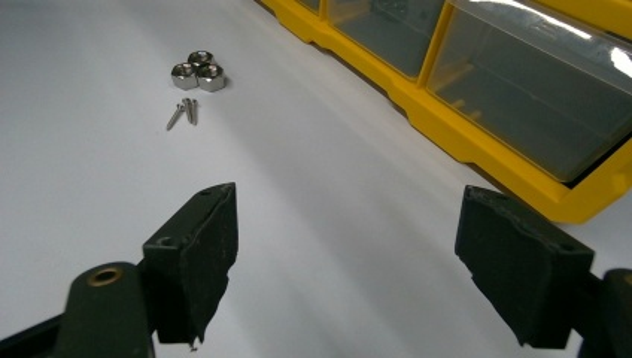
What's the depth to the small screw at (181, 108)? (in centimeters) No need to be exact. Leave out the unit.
26
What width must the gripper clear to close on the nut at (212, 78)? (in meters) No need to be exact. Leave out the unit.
0.02
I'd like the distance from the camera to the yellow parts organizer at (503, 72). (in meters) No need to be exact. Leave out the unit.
0.20
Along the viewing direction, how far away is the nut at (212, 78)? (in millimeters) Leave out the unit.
264
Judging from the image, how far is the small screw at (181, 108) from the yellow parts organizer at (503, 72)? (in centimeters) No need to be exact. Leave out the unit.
23
